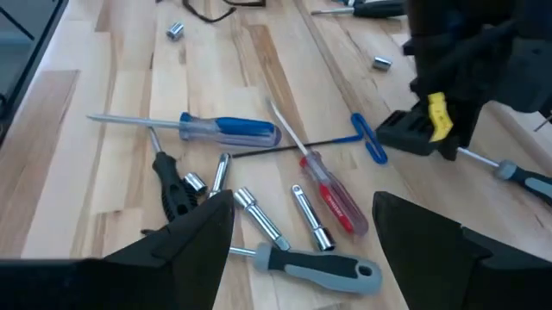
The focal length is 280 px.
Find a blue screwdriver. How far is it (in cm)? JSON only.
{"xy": [226, 129], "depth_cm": 29.7}
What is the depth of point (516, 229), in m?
0.28
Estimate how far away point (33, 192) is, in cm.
25.5
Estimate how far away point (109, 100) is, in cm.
33.5
